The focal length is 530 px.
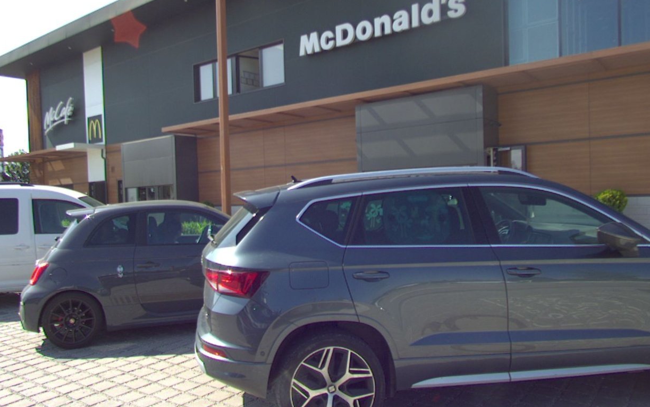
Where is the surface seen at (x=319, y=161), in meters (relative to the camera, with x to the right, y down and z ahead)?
(-0.22, -1.32, 17.37)

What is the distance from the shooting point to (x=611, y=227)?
3.34 m

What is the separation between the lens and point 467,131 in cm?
1341

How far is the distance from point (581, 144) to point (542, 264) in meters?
11.0

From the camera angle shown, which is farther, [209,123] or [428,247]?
[209,123]

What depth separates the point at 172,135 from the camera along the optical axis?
2165 centimetres

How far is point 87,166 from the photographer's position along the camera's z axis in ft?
83.8

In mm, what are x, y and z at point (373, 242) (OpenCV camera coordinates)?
(289, 230, 3230)

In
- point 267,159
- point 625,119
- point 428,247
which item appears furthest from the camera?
point 267,159

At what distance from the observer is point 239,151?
19.5 meters

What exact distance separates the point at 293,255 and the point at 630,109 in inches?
468

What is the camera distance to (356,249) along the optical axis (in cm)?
323

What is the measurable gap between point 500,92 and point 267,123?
25.9 ft

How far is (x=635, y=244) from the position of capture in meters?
3.42

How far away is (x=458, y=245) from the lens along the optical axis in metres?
3.33

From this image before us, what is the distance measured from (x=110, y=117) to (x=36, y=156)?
5390 mm

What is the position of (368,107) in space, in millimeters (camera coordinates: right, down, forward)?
(1184, -2604, 14948)

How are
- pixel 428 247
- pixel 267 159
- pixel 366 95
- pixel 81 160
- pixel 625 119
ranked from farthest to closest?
pixel 81 160, pixel 267 159, pixel 366 95, pixel 625 119, pixel 428 247

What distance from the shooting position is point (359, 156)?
15.2 meters

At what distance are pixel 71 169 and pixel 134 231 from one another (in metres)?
23.8

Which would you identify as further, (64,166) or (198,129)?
(64,166)

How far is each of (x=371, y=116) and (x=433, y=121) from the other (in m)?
1.84

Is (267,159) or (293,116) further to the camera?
(267,159)
